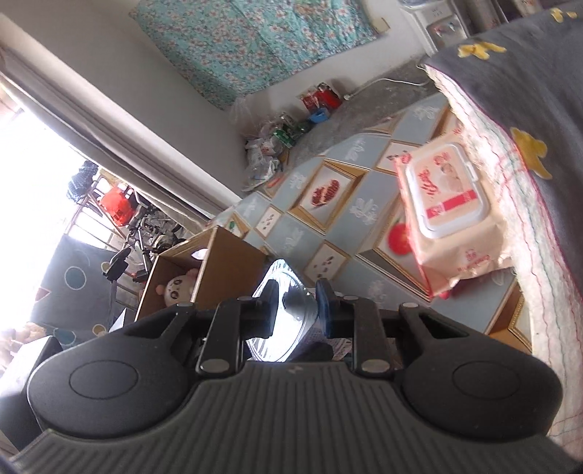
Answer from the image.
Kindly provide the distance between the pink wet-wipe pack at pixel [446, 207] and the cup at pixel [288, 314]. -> 21.1 cm
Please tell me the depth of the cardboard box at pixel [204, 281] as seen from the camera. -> 40.4 cm
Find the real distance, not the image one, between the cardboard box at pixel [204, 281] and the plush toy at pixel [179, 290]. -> 20.9 cm
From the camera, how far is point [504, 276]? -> 21.5 cm
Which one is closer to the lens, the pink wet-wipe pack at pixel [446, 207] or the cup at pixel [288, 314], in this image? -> the cup
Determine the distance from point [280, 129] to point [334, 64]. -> 57.0 cm
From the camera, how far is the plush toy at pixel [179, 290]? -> 56.3 cm
